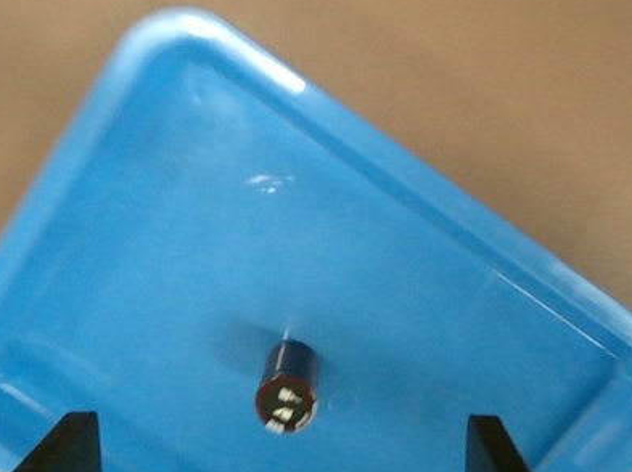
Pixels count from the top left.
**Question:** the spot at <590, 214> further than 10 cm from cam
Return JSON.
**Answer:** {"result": true}

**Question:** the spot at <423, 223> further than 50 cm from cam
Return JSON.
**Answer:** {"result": false}

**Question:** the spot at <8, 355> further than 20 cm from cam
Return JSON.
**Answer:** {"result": true}

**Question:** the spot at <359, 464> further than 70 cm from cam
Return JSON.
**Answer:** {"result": false}

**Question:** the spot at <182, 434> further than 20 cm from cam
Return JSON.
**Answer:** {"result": true}

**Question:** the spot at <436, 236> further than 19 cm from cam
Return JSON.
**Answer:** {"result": true}

